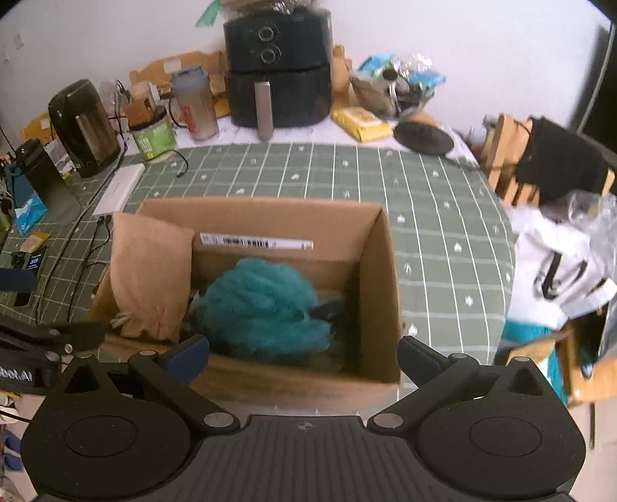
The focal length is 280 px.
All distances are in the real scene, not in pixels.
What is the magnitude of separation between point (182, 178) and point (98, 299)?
0.419m

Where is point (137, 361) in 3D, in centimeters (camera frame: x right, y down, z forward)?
(-5.5, 3.0, 8.0)

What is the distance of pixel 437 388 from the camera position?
2.72 inches

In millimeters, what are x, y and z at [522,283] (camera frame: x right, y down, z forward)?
(569, 38, 597)

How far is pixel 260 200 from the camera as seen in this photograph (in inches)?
10.73

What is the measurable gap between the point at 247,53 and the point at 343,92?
0.359m

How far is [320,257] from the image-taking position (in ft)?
1.061

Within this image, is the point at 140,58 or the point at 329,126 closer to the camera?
the point at 329,126

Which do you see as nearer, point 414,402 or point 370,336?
point 414,402

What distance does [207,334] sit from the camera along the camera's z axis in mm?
248

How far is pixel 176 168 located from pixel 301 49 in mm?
388

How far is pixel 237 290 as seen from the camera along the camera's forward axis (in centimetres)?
24.5

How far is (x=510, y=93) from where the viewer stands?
27.48 inches

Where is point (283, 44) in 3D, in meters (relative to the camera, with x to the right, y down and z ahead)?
(-0.045, -0.478, 0.481)

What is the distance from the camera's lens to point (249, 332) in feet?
0.754

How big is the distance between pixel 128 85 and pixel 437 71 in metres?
1.176

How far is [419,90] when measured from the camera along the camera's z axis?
0.559m

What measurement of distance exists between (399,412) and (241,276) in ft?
0.701

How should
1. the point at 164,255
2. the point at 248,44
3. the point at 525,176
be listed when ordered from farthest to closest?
the point at 525,176
the point at 248,44
the point at 164,255

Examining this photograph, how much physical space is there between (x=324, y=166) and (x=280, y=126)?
0.185m

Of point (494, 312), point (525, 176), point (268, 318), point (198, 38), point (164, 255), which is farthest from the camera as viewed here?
point (198, 38)

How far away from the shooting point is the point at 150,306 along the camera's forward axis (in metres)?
0.237

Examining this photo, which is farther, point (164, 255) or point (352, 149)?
point (352, 149)
